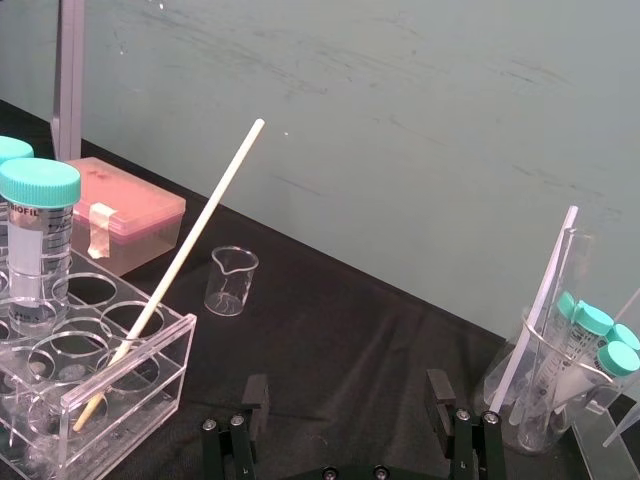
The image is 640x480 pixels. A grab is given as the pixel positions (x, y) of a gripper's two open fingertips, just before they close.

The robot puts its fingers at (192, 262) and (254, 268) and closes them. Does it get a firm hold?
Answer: No

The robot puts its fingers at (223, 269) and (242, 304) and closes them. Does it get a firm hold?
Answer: No

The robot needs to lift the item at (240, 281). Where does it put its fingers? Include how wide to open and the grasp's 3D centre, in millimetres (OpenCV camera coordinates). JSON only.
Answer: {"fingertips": [[192, 278], [262, 294]], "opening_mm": 61, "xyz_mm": [-83, 35, 342]}

